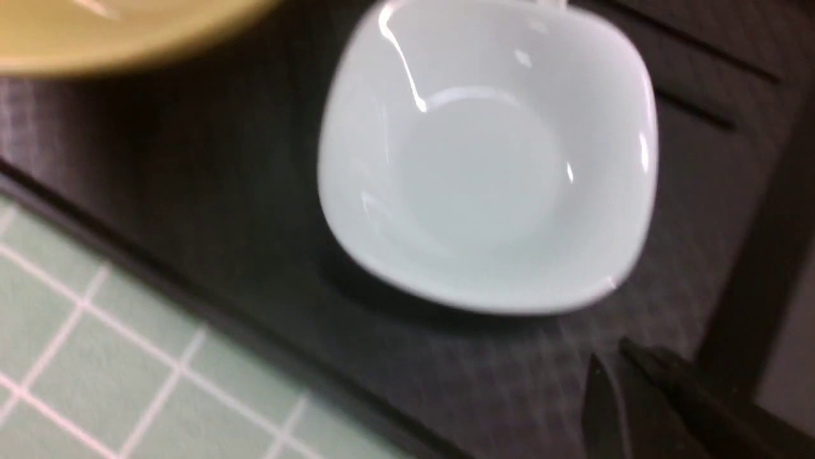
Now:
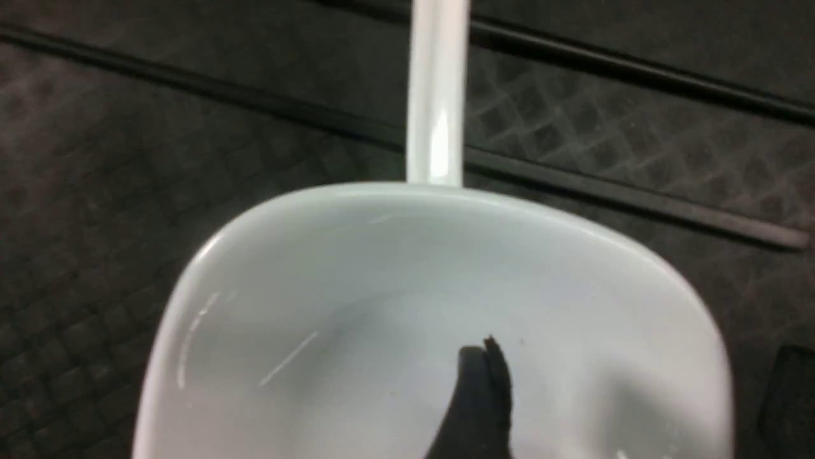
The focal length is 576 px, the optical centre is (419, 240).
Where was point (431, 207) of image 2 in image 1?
[552, 25]
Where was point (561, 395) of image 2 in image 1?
[595, 164]
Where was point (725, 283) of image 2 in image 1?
[695, 139]
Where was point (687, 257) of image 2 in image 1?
[675, 121]
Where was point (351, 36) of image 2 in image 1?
out of view
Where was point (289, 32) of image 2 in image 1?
out of view
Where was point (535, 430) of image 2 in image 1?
[575, 184]
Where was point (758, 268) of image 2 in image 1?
[714, 135]
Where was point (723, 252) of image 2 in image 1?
[696, 123]
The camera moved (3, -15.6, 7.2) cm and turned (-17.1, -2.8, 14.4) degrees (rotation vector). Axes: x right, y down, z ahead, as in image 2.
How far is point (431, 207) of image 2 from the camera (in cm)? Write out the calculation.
Same point in image 1: (552, 25)
Lens distortion: small
With the camera's turn undone = (552, 25) rotated by (17.1, 2.8, -14.4) degrees = (516, -244)
Shift in y = -244 - 207 = -451 px
Pixels from centre = -244 - 240 = -484 px
Depth = (focal length × move down - pixels from centre × move ahead) / shift = (576 × (-15.6) - (-484) × 7.2) / (-451) = (-8985.6 - (-3484.8)) / (-451) = -5500.8 / (-451) = 12.2 cm
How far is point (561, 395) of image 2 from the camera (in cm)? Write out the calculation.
Same point in image 1: (595, 164)
Lens distortion: small
With the camera's turn undone = (595, 164) rotated by (17.1, 2.8, -14.4) degrees = (595, -78)
Shift in y = -78 - 395 = -473 px
Pixels from centre = -78 - 240 = -318 px
Depth = (focal length × move down - pixels from centre × move ahead) / shift = (576 × (-15.6) - (-318) × 7.2) / (-473) = (-8985.6 - (-2289.6)) / (-473) = -6696 / (-473) = 14.2 cm
